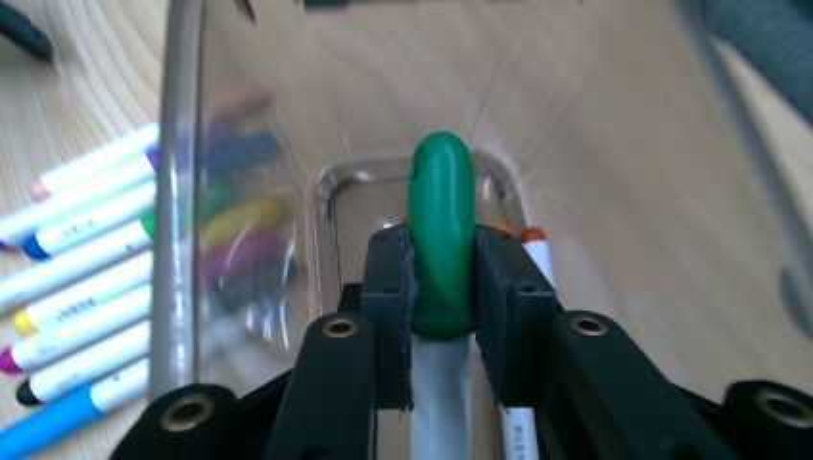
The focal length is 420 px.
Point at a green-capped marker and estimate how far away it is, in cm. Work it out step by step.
Location: (441, 169)
Opposite edges: (413, 235), (472, 235)
Size in the image = 472 - 413 = 59 px
Actual size ≈ 1.5 cm
Distance from the camera = focal length * actual size / size in the image = 420 * 1.5 / 59 = 10.7 cm
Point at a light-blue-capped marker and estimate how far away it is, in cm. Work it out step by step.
Location: (66, 416)
Opposite edges: (67, 397), (83, 425)
Size in the image = sqrt((83 - 67)^2 + (425 - 397)^2) = 32 px
Actual size ≈ 1.5 cm
Distance from the camera = focal length * actual size / size in the image = 420 * 1.5 / 32 = 19.7 cm
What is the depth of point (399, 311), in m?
0.07
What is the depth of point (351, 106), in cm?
26.2
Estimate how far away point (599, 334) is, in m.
0.07
